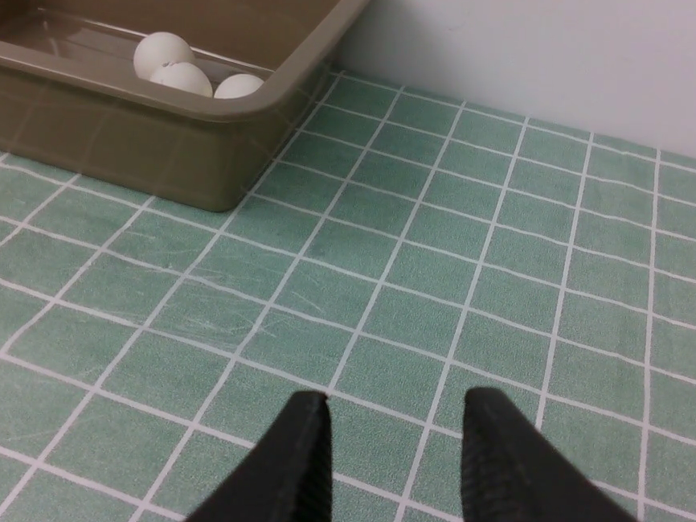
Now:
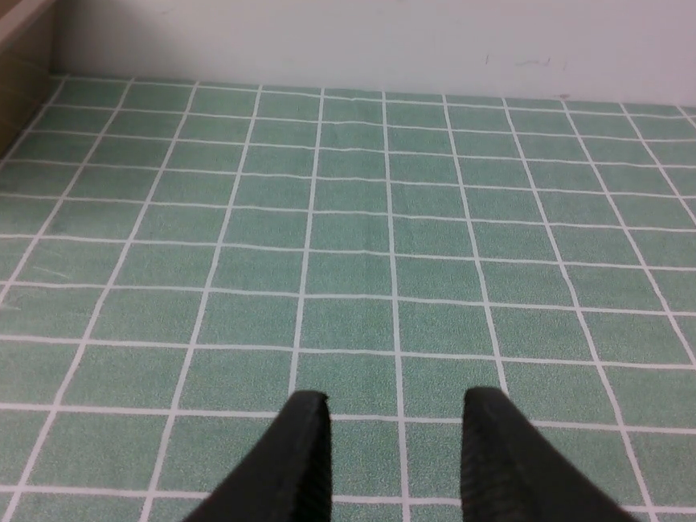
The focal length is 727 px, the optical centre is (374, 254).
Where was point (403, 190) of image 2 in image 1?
[667, 284]
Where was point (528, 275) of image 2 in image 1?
out of view
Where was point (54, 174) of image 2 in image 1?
[320, 186]
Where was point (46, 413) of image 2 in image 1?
hidden
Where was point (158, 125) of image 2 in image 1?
[421, 148]
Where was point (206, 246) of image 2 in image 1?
[452, 307]
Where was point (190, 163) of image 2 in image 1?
[447, 200]
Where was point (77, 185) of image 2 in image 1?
[339, 204]
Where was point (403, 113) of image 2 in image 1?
[678, 181]
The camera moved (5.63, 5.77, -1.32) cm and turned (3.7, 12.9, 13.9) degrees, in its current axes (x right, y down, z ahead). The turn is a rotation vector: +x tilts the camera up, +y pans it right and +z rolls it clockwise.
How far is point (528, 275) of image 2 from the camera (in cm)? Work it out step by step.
In image 1: out of view, so can't triangulate
Estimated depth ≈ 40.5 cm
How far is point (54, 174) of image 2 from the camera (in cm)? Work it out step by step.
In image 1: (320, 186)
Lens distortion: small
Corrected for the turn = (320, 186) rotated by (-3.7, -12.9, -13.9) degrees = (142, 267)
Parallax in y = 267 − 174 = 93 px
Pixels from centre = 267 − 254 = 13 px
Depth = (focal length × move down − pixels from centre × move ahead) ÷ parallax = (727 × 5.77 − 13 × (-1.32)) ÷ 93 = (4194.79 − (-17.16)) ÷ 93 = 4211.95 ÷ 93 = 45.3 cm
